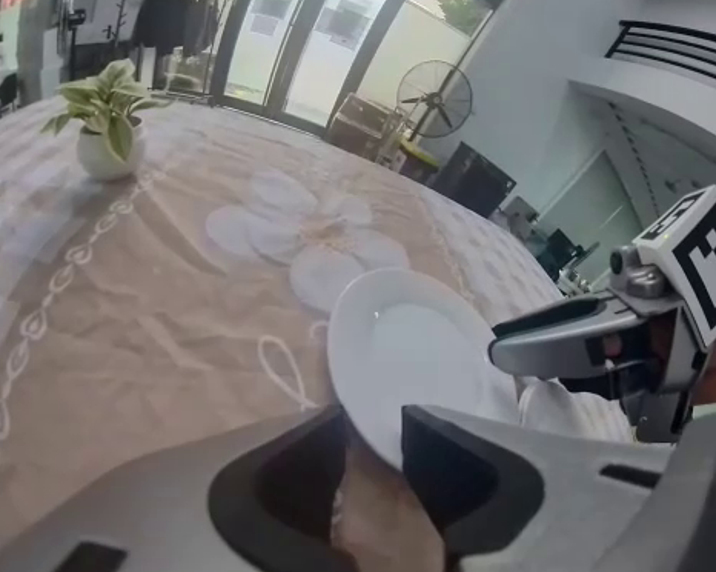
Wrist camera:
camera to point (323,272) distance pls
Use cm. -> The z-distance from the camera to point (323,272) is 16.0 centimetres.
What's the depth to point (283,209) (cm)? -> The range from the camera to point (283,209) is 18.9 centimetres.
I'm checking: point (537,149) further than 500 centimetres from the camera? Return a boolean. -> False
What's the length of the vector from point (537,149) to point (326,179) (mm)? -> Measured in 3D, the distance from point (537,149) to point (326,179) is 3463 millimetres.
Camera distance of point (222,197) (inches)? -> The range from the camera to point (222,197) is 6.6 inches.
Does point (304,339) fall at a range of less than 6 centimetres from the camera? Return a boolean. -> False
